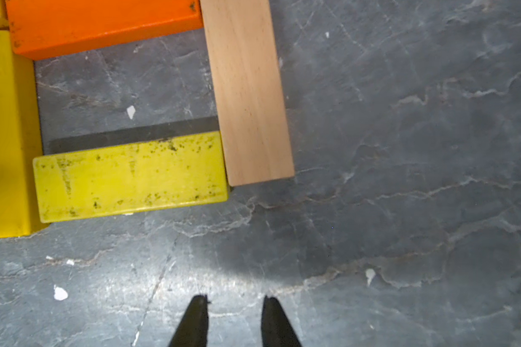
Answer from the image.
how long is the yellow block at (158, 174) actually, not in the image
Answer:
Somewhere around 9.0 centimeters.
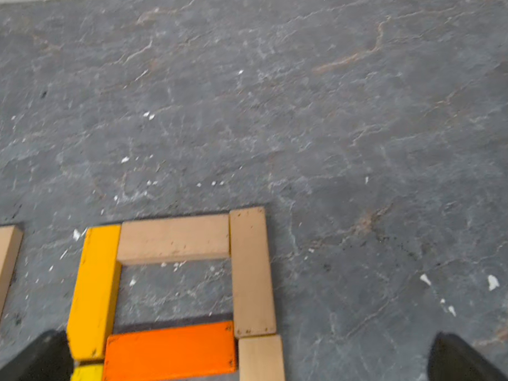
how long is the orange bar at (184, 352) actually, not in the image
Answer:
Somewhere around 8.9 centimeters.
